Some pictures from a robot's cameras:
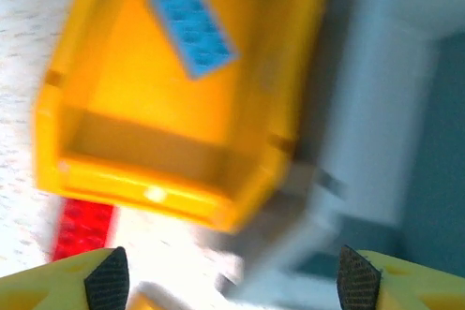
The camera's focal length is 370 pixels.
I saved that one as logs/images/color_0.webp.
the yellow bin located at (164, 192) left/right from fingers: 4.0 cm left.
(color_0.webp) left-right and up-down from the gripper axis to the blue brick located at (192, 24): 2.8 cm left / 2.8 cm up.
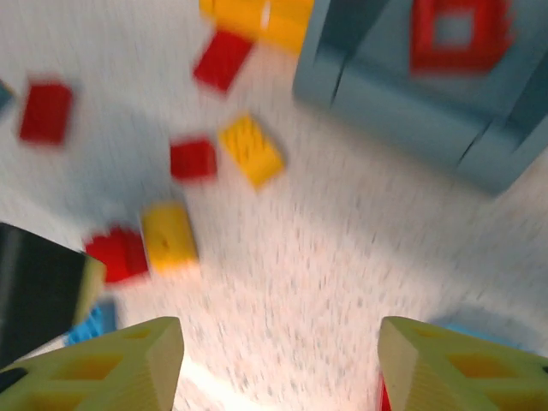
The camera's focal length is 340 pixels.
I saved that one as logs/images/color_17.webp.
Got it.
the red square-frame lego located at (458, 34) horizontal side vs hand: Right.
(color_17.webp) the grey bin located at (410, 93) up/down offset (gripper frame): 4.5 cm up.
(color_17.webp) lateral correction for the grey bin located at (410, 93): 8.2 cm right.
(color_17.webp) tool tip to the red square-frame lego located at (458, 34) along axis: 23.6 cm.
